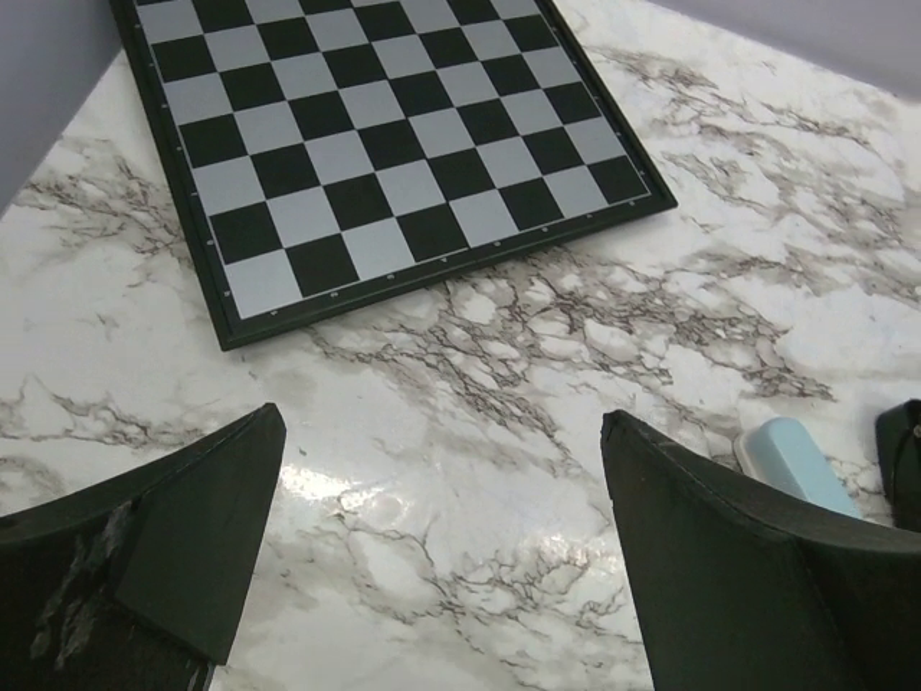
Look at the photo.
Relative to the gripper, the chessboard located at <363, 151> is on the left.
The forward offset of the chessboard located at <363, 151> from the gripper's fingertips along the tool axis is 25.6 centimetres.
